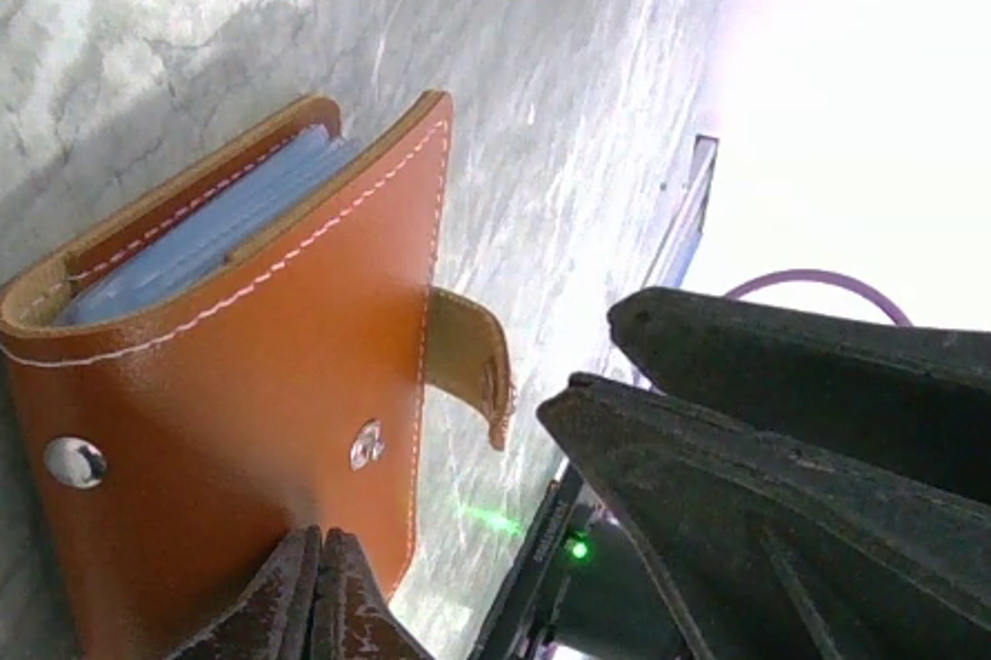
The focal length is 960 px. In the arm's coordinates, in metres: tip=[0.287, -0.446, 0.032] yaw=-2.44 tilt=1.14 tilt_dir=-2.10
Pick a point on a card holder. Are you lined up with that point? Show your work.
Card holder: pixel (216, 405)
Where the gripper would land if it went straight down: (322, 547)
Offset right in the picture ≈ -0.023 m
Offset up in the picture ≈ 0.038 m
Picture right, in the arm's axes = (cos(yaw), sin(yaw)) = (cos(-2.44), sin(-2.44)) = (-0.764, -0.645)
Picture up, in the arm's axes = (-sin(yaw), cos(yaw)) = (0.645, -0.764)
Move = offset right × picture right + offset up × picture up = -0.023 × (-0.764, -0.645) + 0.038 × (0.645, -0.764) = (0.042, -0.014) m
Target = tip + move = (0.287, -0.446) + (0.042, -0.014) = (0.329, -0.460) m
Distance to move = √(0.042² + (-0.014)²) = 0.044 m
Lined up (within 0.02 m)? 0.044 ≥ 0.02, so no
